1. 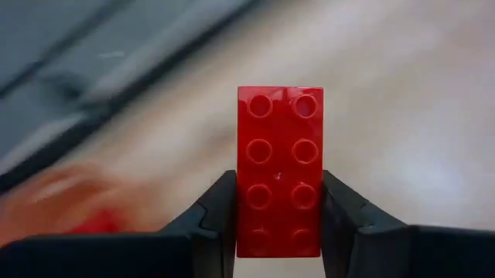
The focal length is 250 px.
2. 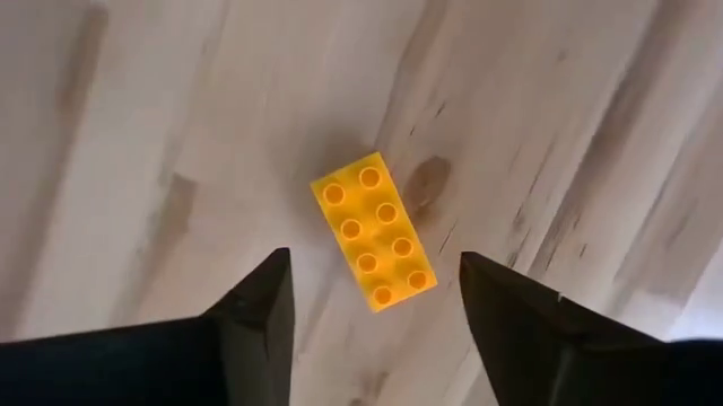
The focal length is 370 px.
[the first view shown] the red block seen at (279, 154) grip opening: 30 mm
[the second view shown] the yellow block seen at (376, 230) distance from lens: 155 mm
